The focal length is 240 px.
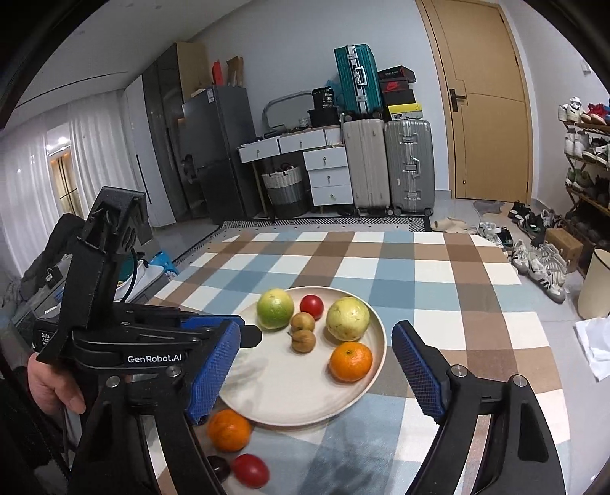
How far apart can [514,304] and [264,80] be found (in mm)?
2632

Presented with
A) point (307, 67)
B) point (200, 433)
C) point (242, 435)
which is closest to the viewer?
point (242, 435)

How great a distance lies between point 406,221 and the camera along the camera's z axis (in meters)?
1.586

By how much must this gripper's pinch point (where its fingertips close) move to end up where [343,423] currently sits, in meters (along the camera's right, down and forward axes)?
(0.024, 0.108, 0.046)

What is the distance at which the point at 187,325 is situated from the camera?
17.5 centimetres

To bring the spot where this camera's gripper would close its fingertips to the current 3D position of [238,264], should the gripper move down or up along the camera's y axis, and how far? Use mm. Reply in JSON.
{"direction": "up", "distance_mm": 36}

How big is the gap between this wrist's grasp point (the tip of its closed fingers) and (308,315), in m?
0.146

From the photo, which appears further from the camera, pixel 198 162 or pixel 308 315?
pixel 198 162

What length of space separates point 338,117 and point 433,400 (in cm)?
191.9

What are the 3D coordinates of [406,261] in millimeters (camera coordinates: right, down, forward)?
(157, -5, 387)

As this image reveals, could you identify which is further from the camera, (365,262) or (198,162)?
(198,162)

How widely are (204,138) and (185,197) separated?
36.84 inches

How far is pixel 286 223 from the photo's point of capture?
1.965 meters

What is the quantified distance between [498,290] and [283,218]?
194.9 centimetres

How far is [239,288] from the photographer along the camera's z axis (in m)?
0.401

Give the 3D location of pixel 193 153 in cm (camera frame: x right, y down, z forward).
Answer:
(-128.2, -115.5, 199.7)

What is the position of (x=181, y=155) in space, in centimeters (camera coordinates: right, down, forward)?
(-157.4, -126.6, 219.7)

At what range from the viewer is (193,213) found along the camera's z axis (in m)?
2.637

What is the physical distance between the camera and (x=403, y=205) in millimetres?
1651

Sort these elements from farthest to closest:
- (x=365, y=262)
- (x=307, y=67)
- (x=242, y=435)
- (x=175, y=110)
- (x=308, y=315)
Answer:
1. (x=175, y=110)
2. (x=307, y=67)
3. (x=365, y=262)
4. (x=308, y=315)
5. (x=242, y=435)

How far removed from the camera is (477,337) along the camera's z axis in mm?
218

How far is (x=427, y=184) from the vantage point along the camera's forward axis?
1.495 meters

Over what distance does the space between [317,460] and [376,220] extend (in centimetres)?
166.4

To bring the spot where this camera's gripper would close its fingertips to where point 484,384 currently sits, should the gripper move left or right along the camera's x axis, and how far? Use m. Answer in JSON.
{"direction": "right", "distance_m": 0.063}

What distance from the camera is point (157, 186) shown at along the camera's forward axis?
2.544 metres
